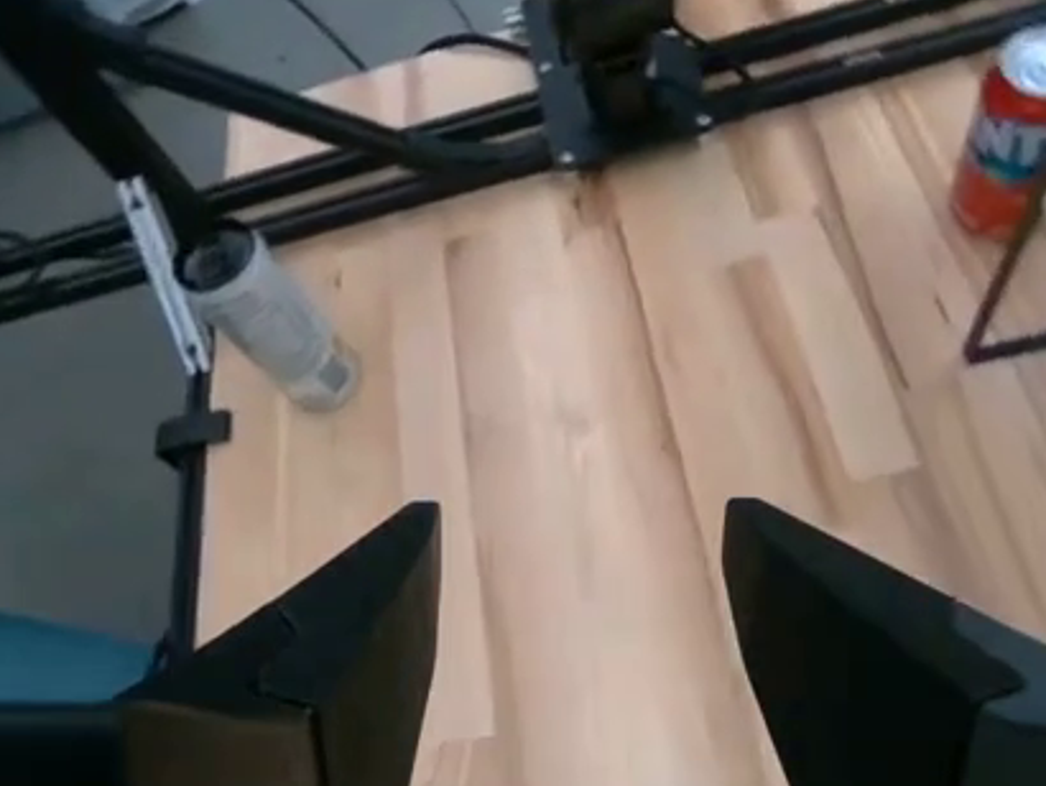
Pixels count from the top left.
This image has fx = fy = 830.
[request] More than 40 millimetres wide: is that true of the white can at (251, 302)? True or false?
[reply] True.
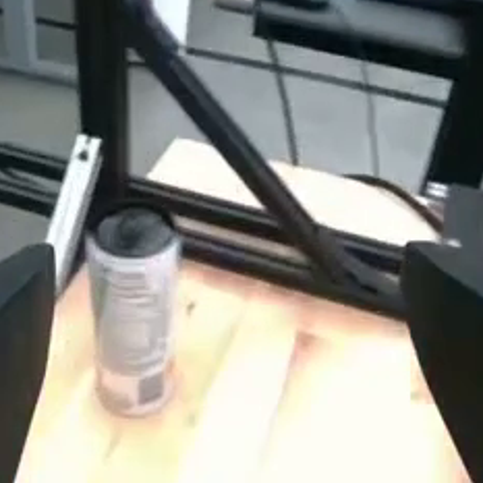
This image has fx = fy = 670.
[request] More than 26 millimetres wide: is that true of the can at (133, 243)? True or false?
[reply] True.
